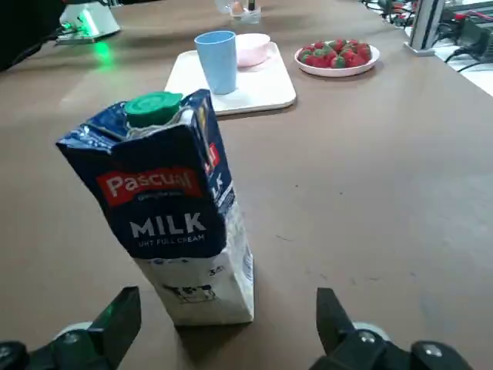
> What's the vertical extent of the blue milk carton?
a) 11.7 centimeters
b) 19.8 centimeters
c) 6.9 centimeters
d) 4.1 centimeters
b)
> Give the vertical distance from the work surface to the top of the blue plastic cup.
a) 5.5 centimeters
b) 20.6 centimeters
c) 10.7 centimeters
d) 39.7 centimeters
c)
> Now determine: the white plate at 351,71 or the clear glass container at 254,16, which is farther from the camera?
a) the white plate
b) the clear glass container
b)
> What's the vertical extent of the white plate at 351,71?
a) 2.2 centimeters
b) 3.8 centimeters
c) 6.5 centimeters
a)
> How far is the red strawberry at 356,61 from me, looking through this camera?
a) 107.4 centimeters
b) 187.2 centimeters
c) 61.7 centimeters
c)
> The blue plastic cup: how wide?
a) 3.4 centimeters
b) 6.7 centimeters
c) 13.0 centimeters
b)
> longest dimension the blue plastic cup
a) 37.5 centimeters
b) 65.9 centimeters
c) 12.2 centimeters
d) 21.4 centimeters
c)
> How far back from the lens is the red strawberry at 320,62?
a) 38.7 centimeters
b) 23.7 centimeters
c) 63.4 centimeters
c)
